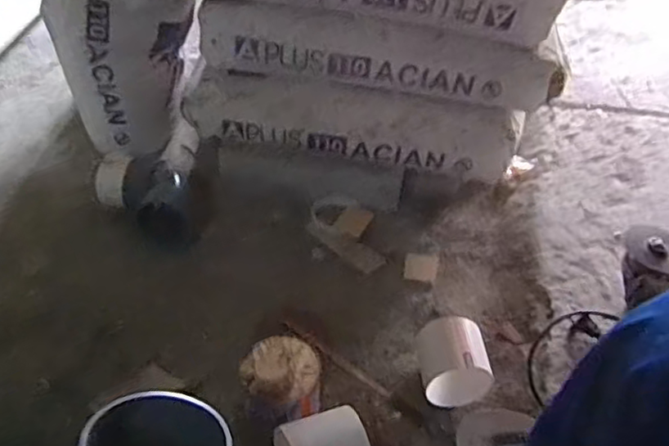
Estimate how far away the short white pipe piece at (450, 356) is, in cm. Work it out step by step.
Opposite edges: (454, 315), (454, 408)
Real span: about 12.4 cm
Apparent span = 408 - 315 = 93 px
Focal length: about 640 px
Depth = focal length * real span / apparent span = 640 * 12.4 / 93 = 85.3 cm
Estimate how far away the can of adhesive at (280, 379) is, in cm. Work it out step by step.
Opposite edges: (278, 335), (278, 424)
Real span: about 11.3 cm
Apparent span = 424 - 335 = 89 px
Depth = focal length * real span / apparent span = 640 * 11.3 / 89 = 81.3 cm
